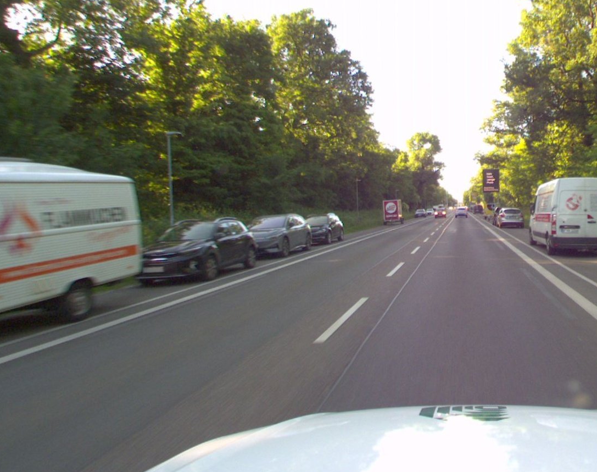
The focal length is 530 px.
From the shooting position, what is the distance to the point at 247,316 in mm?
8557

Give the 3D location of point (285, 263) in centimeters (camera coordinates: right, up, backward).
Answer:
(-24, -82, -1755)

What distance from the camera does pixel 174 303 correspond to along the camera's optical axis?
10925 mm

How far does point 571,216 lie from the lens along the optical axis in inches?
572

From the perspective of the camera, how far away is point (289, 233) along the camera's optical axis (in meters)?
20.5

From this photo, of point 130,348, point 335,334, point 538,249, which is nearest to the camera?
point 335,334

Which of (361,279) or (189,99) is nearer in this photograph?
(361,279)

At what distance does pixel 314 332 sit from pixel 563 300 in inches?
159

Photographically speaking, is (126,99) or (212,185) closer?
(126,99)

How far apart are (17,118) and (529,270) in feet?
53.1

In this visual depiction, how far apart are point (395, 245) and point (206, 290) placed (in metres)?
10.9

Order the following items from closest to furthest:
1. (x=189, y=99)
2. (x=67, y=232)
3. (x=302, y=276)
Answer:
1. (x=67, y=232)
2. (x=302, y=276)
3. (x=189, y=99)

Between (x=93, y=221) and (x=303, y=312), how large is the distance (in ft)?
13.0

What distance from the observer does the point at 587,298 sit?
7878 millimetres

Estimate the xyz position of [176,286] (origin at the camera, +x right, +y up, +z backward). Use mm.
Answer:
(-2605, -1113, -13855)

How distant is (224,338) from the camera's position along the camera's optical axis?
23.5 feet

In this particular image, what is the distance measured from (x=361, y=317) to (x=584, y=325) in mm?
3040

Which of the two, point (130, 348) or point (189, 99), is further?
point (189, 99)

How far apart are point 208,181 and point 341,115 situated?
31533 mm

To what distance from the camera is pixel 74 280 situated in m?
9.63

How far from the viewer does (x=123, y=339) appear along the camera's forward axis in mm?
7884

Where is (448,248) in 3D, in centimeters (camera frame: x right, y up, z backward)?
(549, -50, -1902)

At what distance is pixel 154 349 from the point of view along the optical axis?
7.04m
